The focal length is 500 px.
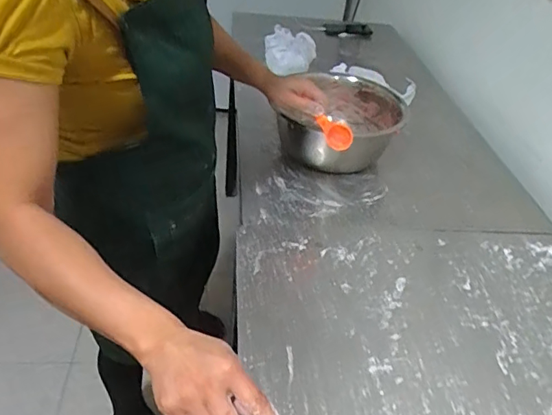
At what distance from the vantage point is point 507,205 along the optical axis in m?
0.952

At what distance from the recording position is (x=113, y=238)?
741 millimetres

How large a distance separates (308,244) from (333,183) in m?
0.201

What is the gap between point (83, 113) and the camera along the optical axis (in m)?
0.631

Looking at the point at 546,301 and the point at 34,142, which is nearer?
the point at 34,142

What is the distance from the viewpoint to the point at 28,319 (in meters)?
1.510

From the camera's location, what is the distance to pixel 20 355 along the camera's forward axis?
1475 millimetres

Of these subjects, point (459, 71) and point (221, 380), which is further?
point (459, 71)

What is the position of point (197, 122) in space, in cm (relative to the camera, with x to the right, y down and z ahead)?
(-11.3, -12.1, 71.4)

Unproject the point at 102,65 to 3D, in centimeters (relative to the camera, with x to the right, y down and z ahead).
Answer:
(-19.7, -16.0, 56.3)

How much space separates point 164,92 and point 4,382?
119.2 cm

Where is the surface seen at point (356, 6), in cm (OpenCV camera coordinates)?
(33.8, -84.2, 208.5)

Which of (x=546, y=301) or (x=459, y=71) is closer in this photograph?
(x=546, y=301)

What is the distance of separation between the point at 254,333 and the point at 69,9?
17.37 inches

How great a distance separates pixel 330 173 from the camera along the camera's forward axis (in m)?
1.012

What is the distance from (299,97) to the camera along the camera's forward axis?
788 millimetres

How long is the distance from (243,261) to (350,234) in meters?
0.196

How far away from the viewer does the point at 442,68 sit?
161.7 centimetres

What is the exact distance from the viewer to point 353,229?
862 millimetres

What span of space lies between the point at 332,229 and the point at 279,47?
64.3 cm

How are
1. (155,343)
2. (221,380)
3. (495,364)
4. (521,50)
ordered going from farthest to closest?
(521,50) → (495,364) → (155,343) → (221,380)

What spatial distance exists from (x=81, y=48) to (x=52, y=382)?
1.207 metres

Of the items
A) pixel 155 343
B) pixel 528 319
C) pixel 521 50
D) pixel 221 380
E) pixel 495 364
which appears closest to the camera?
pixel 221 380
